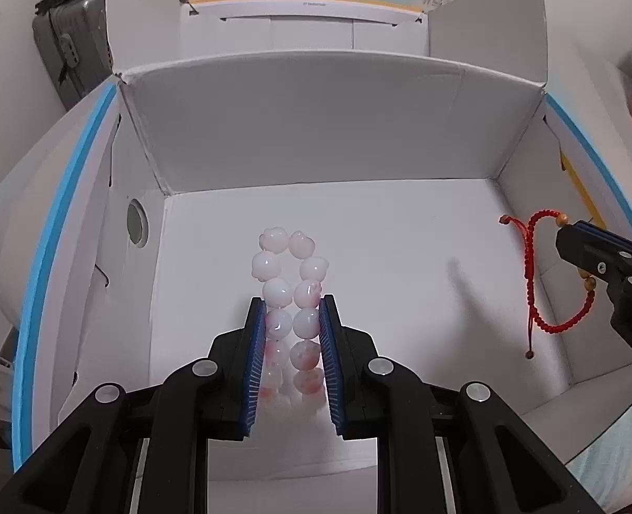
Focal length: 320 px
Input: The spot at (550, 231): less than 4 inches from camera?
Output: no
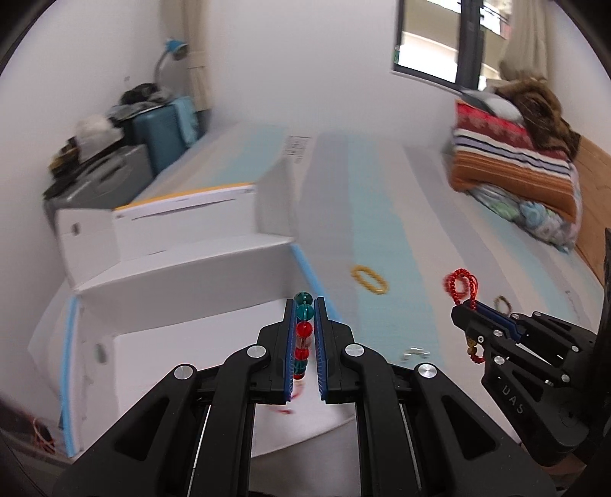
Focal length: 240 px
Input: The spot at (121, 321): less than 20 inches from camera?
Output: yes
